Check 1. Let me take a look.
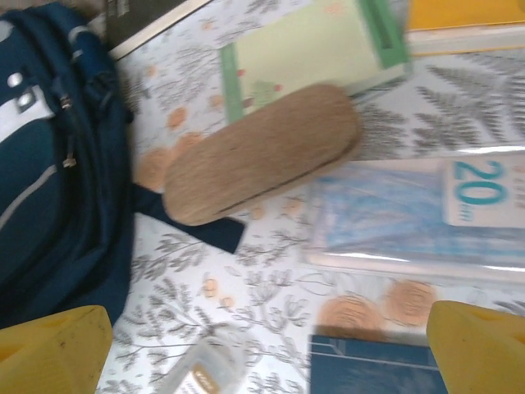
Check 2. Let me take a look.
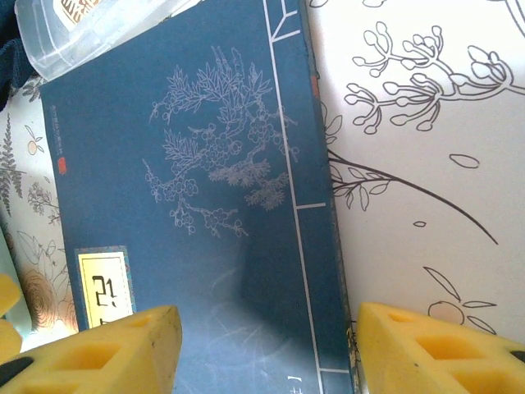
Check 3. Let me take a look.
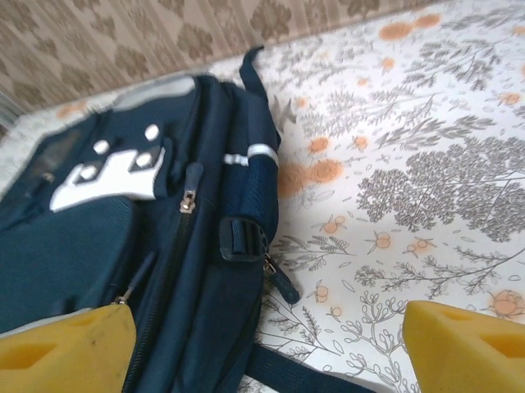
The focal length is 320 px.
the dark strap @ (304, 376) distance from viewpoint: 0.233 metres
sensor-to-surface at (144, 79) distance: 0.634 metres
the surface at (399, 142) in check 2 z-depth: 0.087 metres
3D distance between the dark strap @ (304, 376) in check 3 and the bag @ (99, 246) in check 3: 0.173 metres
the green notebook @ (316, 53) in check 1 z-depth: 0.265 metres
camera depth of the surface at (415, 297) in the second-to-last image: 0.089 metres
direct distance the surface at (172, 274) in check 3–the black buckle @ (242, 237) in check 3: 0.054 metres
